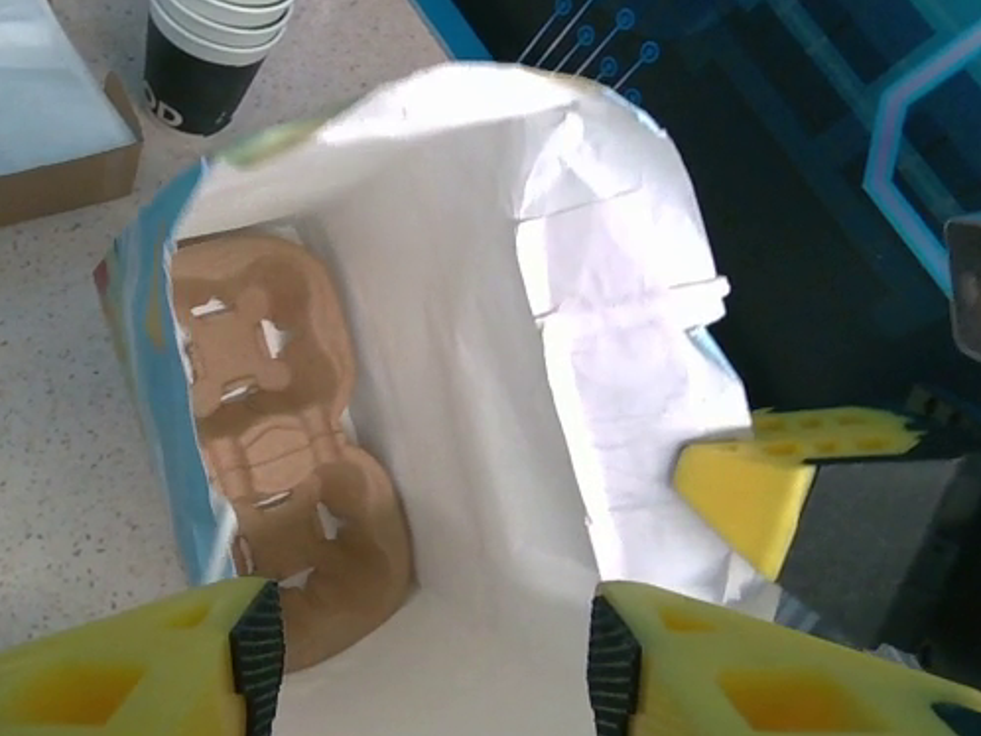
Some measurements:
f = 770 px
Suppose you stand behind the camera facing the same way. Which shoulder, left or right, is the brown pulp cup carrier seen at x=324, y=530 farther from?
right

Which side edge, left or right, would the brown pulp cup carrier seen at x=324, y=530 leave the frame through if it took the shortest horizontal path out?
left

